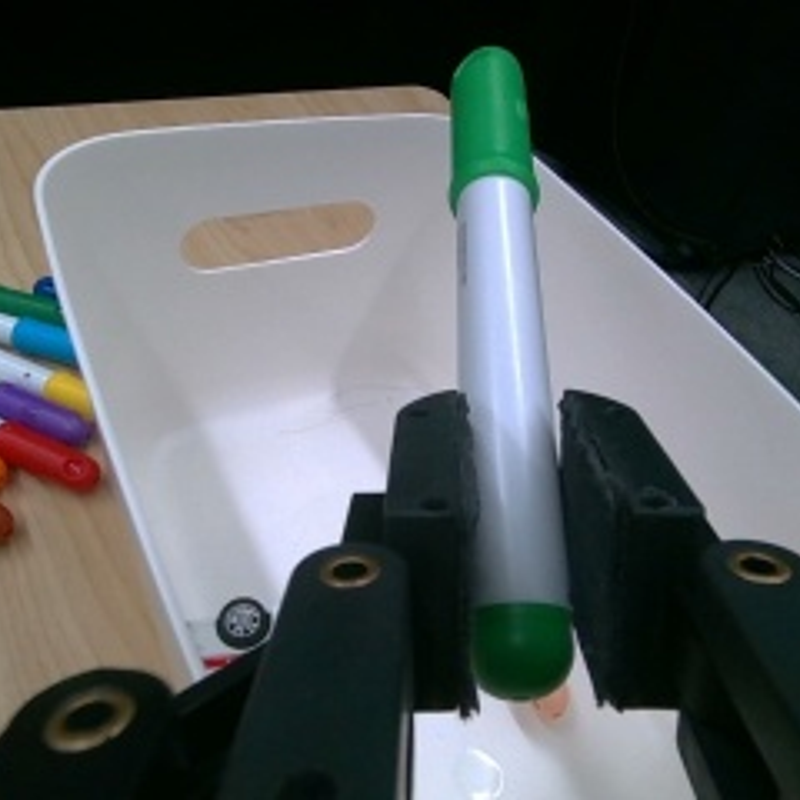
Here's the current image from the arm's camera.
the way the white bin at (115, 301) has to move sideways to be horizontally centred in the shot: right.
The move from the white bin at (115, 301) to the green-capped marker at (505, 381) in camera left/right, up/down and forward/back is 134 mm to the right, 34 mm down and 162 mm back.
